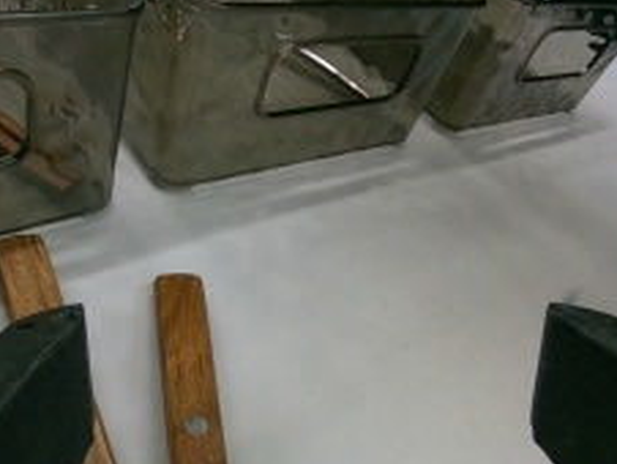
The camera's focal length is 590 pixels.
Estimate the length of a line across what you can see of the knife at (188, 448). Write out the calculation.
Real span ≈ 1.3 cm
Opposite edges: (170, 450), (222, 445)
Apparent span = √((222 - 170)² + (450 - 445)²) = 52 px
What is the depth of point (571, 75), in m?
0.36
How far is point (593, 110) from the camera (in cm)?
42.2
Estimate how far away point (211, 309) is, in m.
0.20
